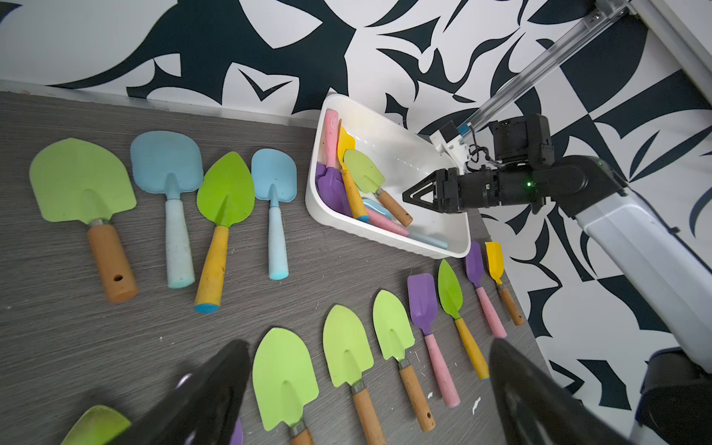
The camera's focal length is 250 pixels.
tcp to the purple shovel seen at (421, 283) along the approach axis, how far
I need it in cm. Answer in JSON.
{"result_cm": 29.9}
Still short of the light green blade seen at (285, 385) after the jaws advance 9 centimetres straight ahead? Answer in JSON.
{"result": true}
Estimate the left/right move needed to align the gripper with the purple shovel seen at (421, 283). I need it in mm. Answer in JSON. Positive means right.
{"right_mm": 109}
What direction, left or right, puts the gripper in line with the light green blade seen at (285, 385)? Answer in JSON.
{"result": "left"}
